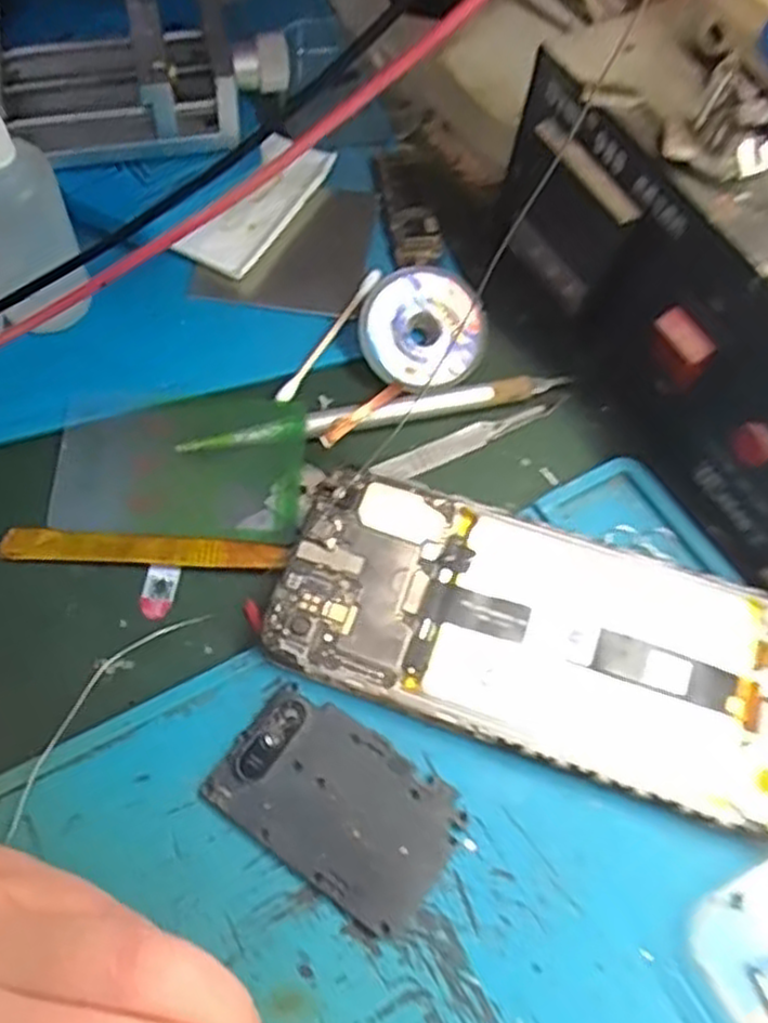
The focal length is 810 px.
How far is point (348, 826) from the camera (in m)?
0.231
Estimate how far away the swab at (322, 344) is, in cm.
30.4
